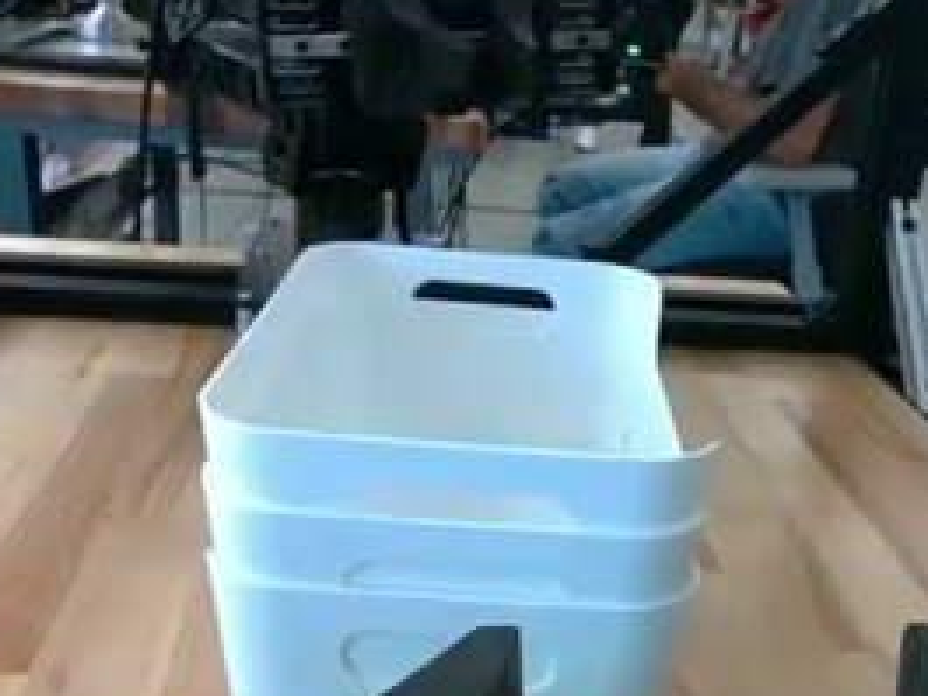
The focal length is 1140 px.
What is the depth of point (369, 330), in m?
0.449
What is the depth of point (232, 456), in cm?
27.8
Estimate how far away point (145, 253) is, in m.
0.759
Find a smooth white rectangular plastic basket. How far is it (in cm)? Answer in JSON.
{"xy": [302, 547], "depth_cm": 28.8}
